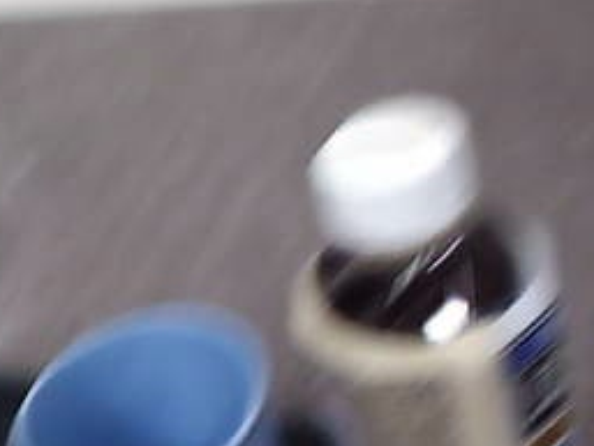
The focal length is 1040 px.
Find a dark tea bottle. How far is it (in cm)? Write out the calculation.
Position in the image: (426, 320)
Edge pixels: (334, 420), (566, 395)
Apparent size = √((566 - 334)² + (420 - 395)²) = 233 px
Real size ≈ 5.5 cm
Distance = focal length · real size / apparent size = 1040 · 5.5 / 233 = 24.5 cm
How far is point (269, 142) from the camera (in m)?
0.608
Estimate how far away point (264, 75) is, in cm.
66.7
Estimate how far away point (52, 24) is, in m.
0.811
